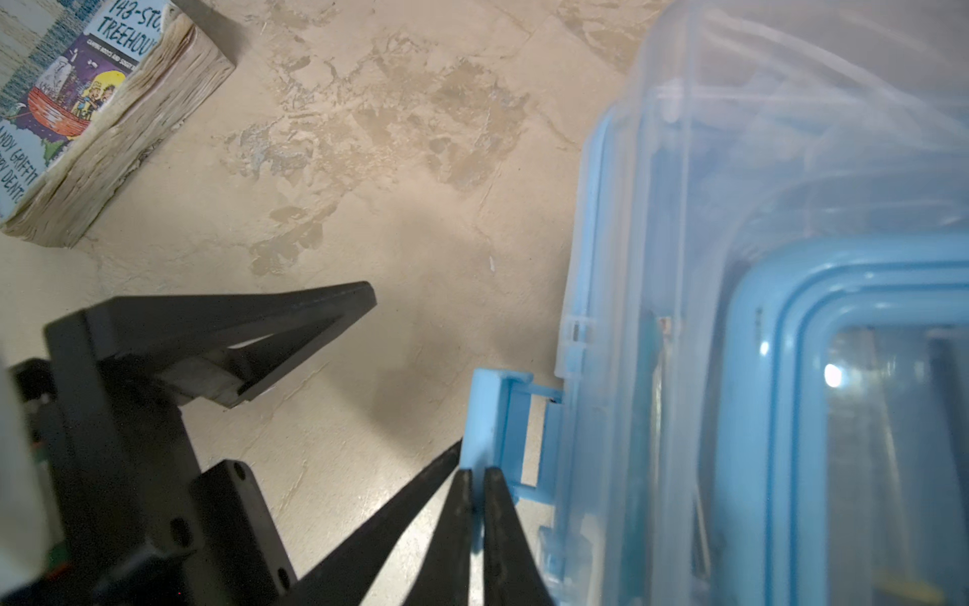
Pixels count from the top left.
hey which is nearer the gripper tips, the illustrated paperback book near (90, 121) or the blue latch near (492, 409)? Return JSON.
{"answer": "blue latch"}
